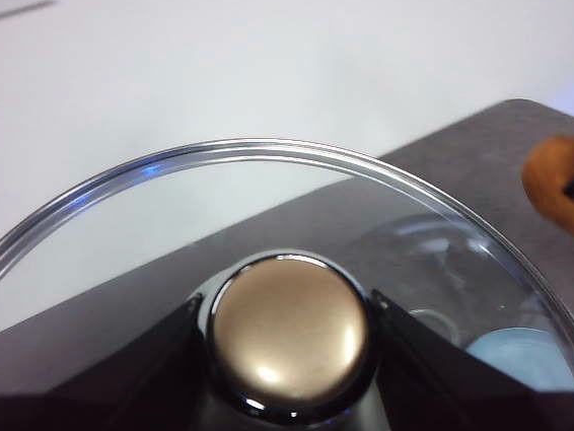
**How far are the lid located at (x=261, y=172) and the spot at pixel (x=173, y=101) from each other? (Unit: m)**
0.232

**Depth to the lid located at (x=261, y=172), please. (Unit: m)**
0.920

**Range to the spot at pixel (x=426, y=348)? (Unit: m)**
0.096

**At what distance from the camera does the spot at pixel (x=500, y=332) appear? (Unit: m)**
0.635

